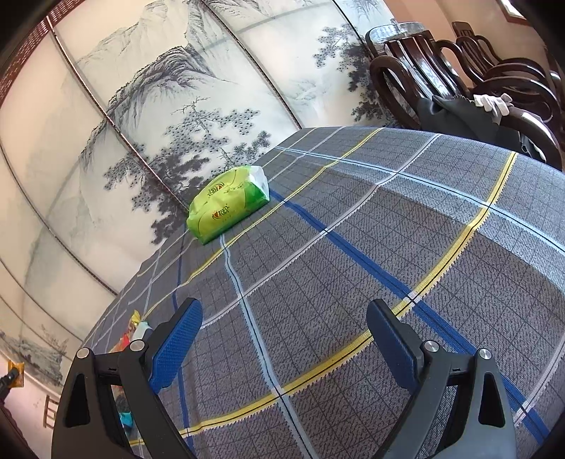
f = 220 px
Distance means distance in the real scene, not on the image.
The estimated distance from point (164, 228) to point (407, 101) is 104.9 centimetres.
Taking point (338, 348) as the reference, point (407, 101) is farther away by 52.6 centimetres.
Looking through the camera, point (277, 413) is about 10.8 centimetres away.
